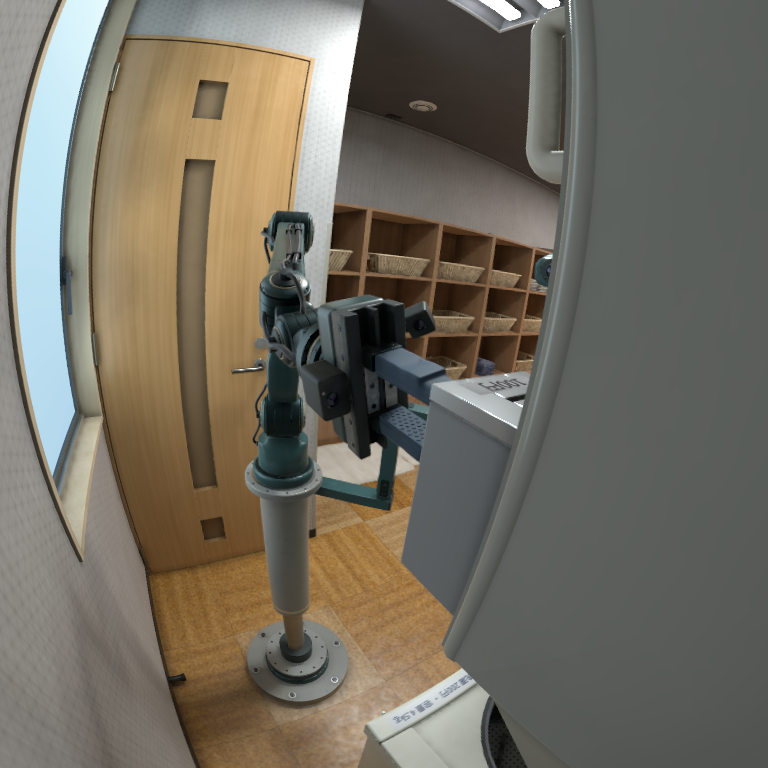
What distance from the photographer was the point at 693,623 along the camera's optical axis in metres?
0.060

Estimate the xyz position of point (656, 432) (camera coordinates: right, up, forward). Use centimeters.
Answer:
(6.6, -1.2, 7.3)

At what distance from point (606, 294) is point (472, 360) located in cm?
337.6

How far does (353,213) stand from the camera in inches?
95.02

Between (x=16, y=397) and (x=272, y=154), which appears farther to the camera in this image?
(x=272, y=154)

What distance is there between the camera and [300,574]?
87.0cm

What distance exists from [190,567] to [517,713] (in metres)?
1.809

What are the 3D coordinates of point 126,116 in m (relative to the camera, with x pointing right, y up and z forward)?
(-0.819, 0.851, 0.766)

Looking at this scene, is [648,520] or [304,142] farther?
[304,142]

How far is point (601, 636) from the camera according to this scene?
0.084 meters

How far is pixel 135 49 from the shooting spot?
665 millimetres

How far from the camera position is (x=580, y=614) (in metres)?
0.091

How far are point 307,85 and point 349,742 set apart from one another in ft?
7.530

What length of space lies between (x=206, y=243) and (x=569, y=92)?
128.8 centimetres

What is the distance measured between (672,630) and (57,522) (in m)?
0.803

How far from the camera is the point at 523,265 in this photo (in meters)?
3.456

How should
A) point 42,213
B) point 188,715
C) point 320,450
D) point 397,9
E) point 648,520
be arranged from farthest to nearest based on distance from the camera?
point 320,450
point 397,9
point 188,715
point 42,213
point 648,520

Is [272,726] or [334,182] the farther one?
[334,182]

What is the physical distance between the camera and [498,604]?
4.75 inches

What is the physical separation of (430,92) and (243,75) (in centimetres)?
156.9

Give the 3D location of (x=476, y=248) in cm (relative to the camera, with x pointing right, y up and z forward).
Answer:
(83.6, 122.4, 315.0)

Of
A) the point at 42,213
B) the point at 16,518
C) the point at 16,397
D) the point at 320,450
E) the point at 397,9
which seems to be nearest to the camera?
the point at 16,518

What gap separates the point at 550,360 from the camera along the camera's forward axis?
98 millimetres
